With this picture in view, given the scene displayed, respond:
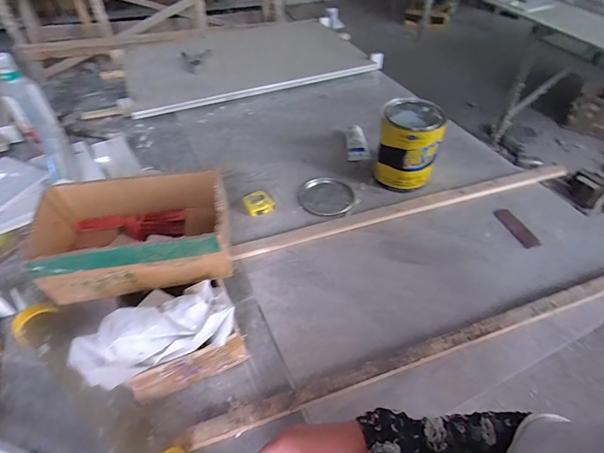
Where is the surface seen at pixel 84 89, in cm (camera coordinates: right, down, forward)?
(-74.4, -47.1, 122.6)

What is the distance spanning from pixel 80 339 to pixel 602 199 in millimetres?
2675

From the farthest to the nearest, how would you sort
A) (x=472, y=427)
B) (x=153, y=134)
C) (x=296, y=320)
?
(x=153, y=134), (x=296, y=320), (x=472, y=427)

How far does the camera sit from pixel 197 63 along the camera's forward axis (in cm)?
121.9

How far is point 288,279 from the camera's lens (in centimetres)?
70.4

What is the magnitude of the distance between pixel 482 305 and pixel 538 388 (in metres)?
1.043

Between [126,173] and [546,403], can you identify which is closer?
[126,173]

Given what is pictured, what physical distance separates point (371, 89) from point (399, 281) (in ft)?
2.492

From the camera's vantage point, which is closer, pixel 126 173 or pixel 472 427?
pixel 472 427

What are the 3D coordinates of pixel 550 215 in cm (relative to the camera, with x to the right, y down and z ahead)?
(57.4, -2.5, 82.6)

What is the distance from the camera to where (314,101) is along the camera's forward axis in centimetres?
115.7

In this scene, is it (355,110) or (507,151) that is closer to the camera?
(355,110)

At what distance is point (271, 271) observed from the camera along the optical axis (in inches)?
28.03

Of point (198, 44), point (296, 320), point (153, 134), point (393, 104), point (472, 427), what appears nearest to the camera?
point (472, 427)

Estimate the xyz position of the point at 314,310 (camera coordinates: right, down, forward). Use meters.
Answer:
(0.024, 0.154, 0.659)

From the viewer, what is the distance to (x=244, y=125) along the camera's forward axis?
1078mm

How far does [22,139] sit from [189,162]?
19.89 inches

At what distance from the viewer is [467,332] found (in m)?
0.601

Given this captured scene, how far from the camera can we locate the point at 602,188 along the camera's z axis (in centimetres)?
207.6

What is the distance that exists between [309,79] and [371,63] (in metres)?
0.228

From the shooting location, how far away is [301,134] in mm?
1042

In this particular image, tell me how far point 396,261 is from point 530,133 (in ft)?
7.193

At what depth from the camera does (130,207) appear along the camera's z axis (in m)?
0.608
